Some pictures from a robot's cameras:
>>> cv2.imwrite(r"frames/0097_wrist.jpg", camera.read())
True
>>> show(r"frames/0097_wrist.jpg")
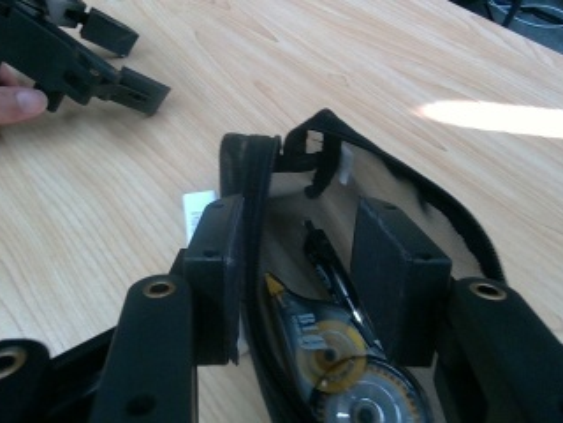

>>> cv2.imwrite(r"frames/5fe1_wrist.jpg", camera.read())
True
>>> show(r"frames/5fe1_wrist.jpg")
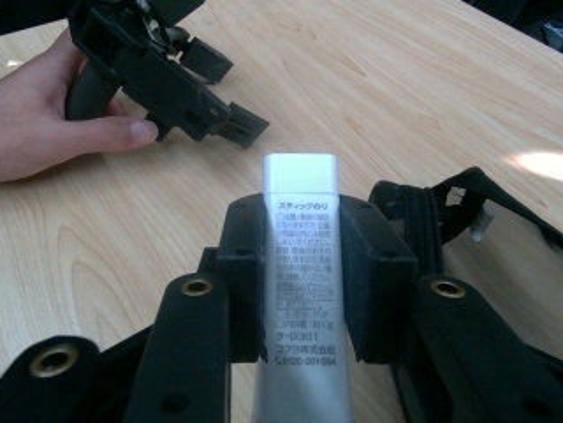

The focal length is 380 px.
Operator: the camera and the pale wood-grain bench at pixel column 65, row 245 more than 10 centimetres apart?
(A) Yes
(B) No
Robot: A
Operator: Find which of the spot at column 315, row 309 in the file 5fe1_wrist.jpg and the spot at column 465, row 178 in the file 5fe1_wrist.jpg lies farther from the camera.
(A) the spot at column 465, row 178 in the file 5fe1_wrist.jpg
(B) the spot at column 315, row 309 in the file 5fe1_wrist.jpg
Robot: A
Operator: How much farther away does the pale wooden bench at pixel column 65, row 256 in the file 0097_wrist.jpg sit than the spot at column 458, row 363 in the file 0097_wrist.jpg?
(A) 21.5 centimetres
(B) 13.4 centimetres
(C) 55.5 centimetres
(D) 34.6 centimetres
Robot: B
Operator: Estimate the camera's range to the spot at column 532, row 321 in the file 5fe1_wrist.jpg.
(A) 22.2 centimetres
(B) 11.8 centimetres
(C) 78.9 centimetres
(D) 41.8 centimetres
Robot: A
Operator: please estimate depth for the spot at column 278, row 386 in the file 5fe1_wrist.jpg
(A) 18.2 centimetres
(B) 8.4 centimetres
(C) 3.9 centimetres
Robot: B
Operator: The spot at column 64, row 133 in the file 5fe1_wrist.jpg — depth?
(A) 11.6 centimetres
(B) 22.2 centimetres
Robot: B
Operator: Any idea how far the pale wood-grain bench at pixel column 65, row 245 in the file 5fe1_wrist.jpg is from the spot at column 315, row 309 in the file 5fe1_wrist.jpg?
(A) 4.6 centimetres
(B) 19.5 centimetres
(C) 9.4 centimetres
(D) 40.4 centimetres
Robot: B
